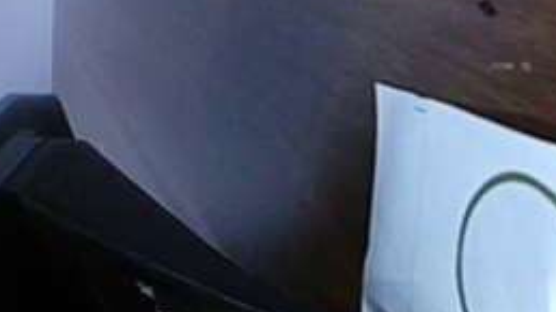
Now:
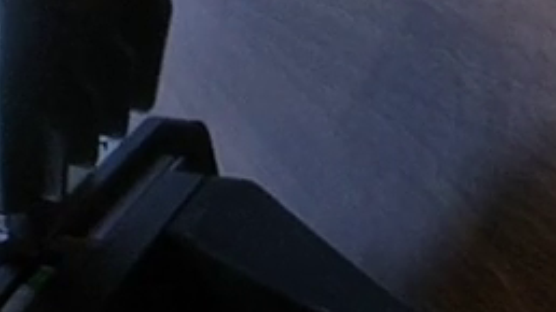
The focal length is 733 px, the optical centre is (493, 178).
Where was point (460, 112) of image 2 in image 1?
[274, 54]
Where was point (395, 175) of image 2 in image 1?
[238, 123]
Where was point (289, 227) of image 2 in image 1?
[105, 171]
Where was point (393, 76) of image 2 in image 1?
[230, 31]
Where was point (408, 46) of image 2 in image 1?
[237, 0]
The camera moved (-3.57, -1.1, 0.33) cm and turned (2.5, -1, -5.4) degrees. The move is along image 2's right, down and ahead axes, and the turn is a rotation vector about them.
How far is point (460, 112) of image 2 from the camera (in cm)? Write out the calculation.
Match in image 1: (274, 54)
Lens distortion: too large to triangulate
Depth by eye ≈ 15.3 cm
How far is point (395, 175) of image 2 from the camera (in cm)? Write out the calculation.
Match in image 1: (238, 123)
Lens distortion: too large to triangulate
Depth by eye ≈ 17.2 cm
